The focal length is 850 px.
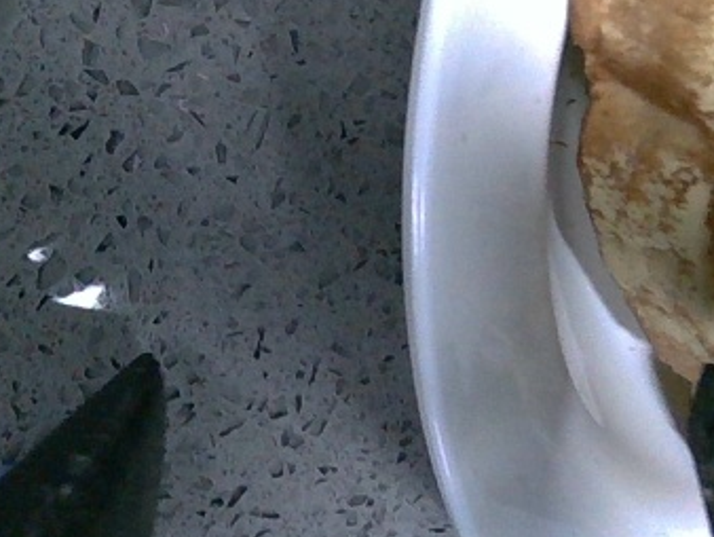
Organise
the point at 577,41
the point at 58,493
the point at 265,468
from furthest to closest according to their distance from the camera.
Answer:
the point at 265,468 > the point at 577,41 > the point at 58,493

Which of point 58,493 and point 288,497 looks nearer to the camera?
point 58,493

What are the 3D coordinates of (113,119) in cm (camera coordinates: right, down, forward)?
(-2.7, -1.7, 9.3)

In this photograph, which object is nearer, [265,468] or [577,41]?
[577,41]

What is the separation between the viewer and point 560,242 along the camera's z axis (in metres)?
0.119

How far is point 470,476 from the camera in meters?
0.093

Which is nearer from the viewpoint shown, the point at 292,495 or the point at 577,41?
the point at 577,41

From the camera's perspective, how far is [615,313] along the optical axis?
5.29 inches

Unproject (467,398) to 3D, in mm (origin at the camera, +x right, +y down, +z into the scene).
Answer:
(12, 14, 92)

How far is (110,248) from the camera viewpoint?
3.83 inches

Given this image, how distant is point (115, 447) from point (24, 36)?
0.043m

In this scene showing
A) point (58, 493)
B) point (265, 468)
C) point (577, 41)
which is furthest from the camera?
point (265, 468)

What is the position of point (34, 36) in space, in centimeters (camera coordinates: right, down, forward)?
(-3.4, -2.4, 8.7)

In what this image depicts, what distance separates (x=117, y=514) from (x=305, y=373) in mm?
43

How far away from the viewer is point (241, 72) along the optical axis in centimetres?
10.0

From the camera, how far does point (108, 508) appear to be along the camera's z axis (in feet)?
0.249

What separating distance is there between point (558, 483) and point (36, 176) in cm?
7.4

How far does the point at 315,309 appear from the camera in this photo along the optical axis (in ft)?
0.376

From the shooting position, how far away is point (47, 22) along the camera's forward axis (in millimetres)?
87

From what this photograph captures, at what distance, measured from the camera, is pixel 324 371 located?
0.388 ft

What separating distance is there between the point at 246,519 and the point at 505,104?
2.65 inches

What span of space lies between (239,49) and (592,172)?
0.046 metres
